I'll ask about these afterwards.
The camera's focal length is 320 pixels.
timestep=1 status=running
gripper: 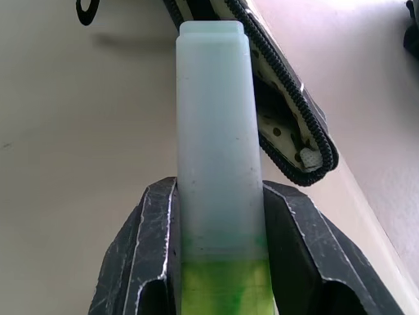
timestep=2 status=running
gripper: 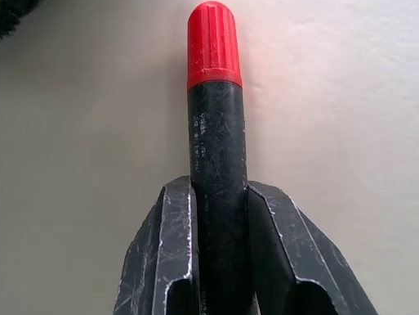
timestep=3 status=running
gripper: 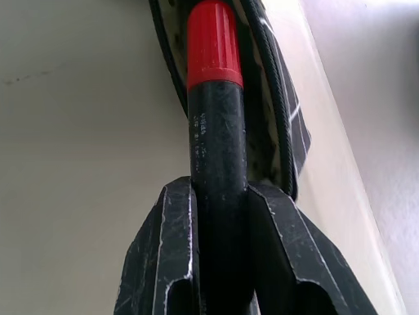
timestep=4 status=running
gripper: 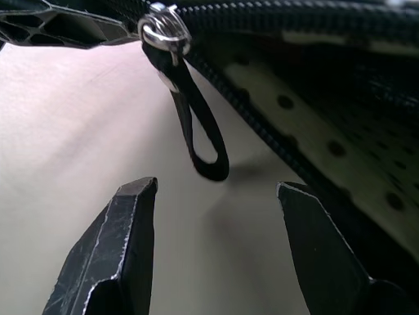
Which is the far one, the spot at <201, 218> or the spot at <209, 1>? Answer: The spot at <201, 218>
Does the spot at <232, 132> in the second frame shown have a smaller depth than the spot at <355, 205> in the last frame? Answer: Nope
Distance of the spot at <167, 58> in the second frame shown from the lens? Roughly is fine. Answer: Around 121 millimeters
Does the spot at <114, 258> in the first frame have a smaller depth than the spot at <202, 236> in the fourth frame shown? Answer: Yep
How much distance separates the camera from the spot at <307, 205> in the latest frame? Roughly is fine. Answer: Around 83 millimeters
